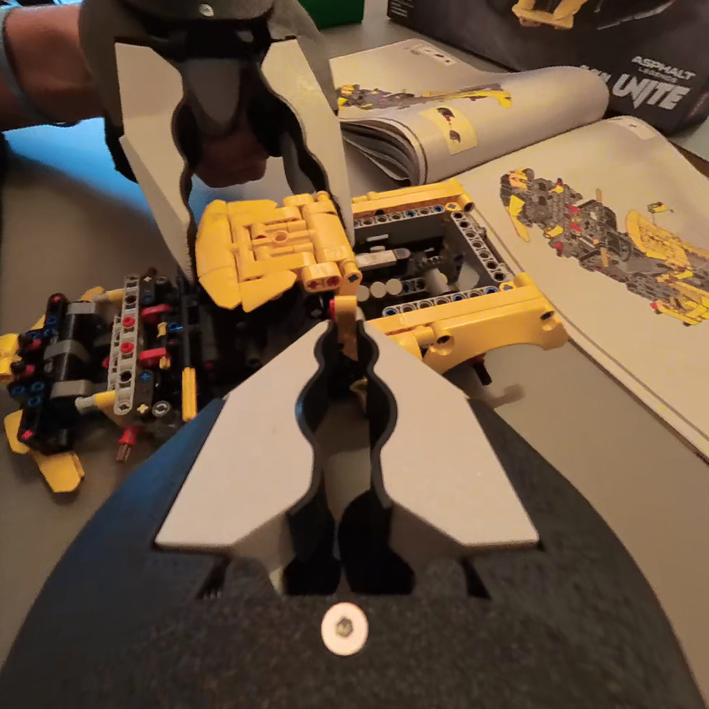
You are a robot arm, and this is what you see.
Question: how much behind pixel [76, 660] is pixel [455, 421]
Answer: Around 4.0cm.

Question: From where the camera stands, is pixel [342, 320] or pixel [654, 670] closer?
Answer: Pixel [654, 670].

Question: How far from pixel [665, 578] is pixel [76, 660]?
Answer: Around 19.1cm.

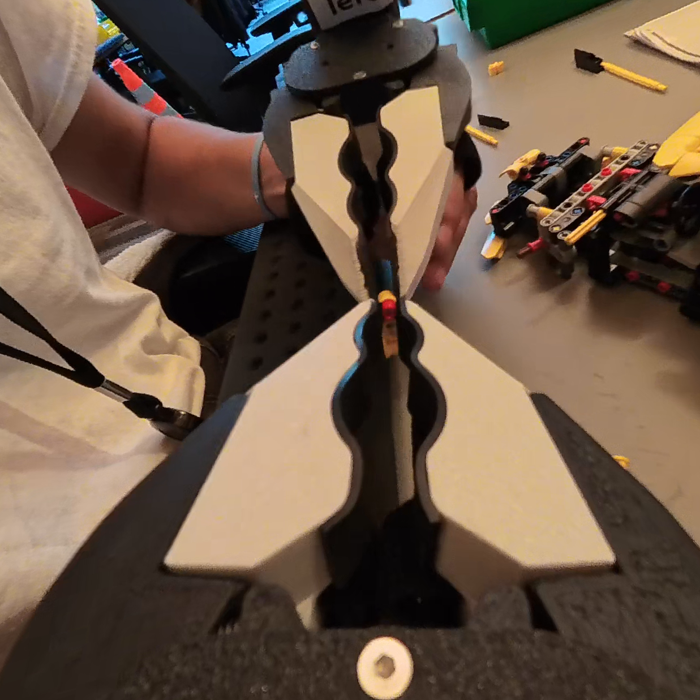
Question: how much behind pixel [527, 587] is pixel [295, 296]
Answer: Around 24.1cm.

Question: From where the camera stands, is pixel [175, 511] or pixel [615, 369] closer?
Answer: Pixel [175, 511].

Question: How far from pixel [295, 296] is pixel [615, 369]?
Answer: Around 19.2cm.

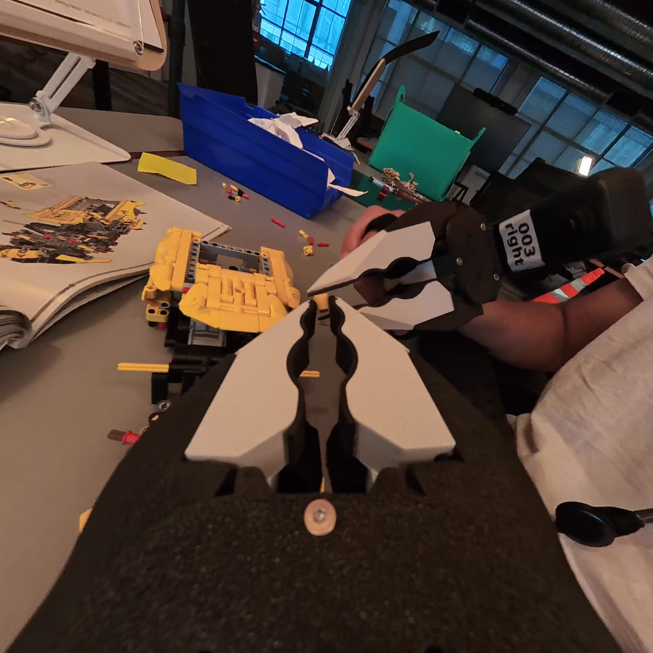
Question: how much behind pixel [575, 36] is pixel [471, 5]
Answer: Around 63.9cm.

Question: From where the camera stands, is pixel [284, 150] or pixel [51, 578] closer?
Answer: Pixel [51, 578].

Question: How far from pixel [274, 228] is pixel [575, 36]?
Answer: Around 607.1cm.

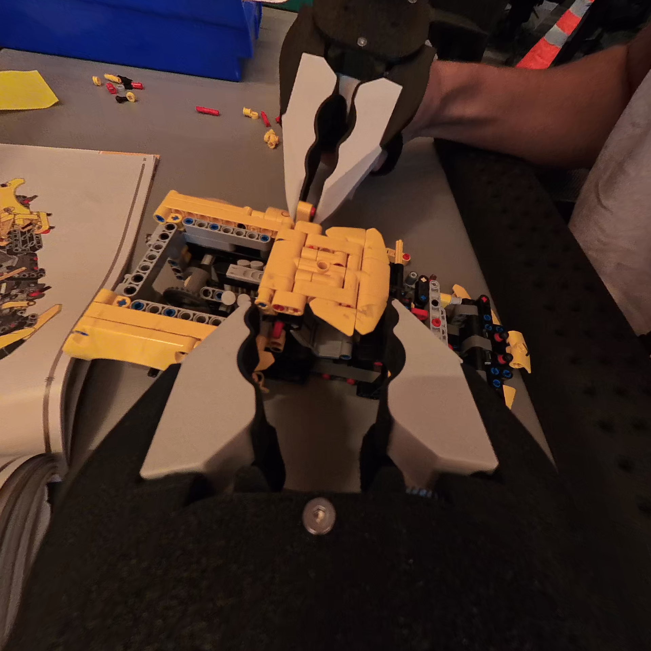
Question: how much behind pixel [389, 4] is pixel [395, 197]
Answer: Around 11.4cm.

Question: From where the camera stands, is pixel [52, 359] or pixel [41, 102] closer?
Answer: Pixel [52, 359].

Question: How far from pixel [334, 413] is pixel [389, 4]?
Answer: Around 25.2cm.

